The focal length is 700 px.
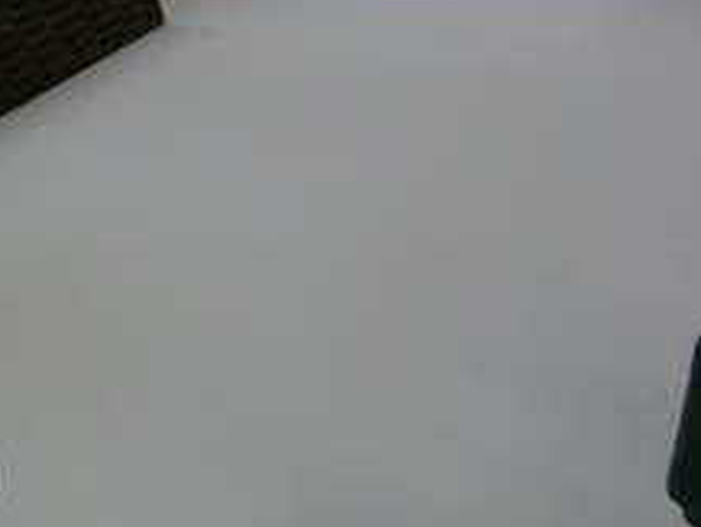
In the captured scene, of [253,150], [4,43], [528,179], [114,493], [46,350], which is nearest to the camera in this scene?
[114,493]

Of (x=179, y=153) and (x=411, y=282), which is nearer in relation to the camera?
(x=411, y=282)

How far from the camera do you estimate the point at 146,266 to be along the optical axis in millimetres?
267

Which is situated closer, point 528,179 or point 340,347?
point 340,347

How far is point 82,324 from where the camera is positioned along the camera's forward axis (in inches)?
9.67

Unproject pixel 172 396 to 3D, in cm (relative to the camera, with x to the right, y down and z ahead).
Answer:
(-5.4, 4.0, 20.8)

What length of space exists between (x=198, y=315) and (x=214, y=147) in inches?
5.09

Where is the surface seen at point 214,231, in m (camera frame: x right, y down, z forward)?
(-0.055, -0.013, 0.279)

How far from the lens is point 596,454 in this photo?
0.168 meters

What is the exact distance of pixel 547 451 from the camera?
0.562 feet

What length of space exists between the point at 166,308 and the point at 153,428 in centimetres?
5.7

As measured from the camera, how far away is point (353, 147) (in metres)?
0.313

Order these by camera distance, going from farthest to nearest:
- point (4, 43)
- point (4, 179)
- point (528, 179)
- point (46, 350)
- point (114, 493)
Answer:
1. point (4, 43)
2. point (4, 179)
3. point (528, 179)
4. point (46, 350)
5. point (114, 493)

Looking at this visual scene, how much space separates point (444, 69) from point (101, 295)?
0.203 meters

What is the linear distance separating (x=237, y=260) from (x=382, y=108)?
12.0cm

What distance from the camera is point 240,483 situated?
17.8 centimetres

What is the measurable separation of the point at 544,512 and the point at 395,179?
15.6 cm

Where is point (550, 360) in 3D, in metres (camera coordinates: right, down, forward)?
(0.053, 0.026, 0.195)

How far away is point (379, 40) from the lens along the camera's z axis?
411 millimetres

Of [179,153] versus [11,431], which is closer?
[11,431]

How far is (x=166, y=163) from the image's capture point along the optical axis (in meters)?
0.340

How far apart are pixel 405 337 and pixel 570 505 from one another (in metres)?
0.069

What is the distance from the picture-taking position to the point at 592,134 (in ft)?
0.928
